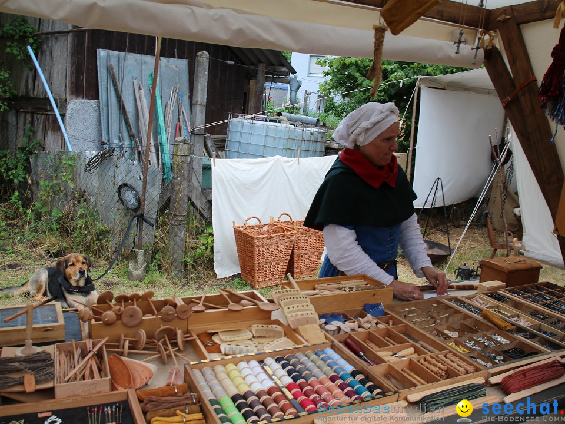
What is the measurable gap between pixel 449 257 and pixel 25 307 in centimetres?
631

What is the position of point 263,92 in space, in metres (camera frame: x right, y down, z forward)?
(-0.36, -2.31, 8.84)

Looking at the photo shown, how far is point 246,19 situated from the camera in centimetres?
234

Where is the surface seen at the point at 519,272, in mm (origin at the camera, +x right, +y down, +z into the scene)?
(1444, 367, 2820)

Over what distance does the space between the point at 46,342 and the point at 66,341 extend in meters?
0.07

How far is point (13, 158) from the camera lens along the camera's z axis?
22.6 feet

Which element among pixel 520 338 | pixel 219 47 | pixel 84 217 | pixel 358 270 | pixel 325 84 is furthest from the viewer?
pixel 325 84

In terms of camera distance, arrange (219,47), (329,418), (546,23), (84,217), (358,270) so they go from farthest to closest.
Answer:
(219,47)
(84,217)
(546,23)
(358,270)
(329,418)

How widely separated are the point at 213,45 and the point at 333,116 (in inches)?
200

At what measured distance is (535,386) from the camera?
1.68 m

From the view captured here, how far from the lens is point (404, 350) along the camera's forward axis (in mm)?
1835

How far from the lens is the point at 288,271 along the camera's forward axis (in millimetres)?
6198

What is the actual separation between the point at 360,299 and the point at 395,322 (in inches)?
7.7

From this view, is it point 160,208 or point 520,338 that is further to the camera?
point 160,208

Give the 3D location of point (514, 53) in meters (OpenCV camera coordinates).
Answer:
(1.60, -1.10, 3.20)

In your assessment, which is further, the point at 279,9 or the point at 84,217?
the point at 84,217

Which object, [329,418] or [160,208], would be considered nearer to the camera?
[329,418]

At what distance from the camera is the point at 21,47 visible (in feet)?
21.5

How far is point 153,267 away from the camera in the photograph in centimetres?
551

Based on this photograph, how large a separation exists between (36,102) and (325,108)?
6698 millimetres

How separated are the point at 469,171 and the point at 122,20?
23.2 feet

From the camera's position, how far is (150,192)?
220 inches

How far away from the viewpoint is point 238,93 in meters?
8.90
